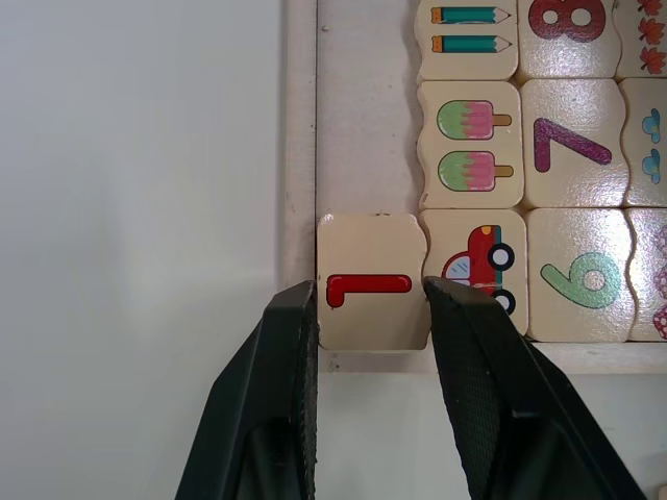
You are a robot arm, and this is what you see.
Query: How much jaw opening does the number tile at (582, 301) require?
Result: 26 millimeters
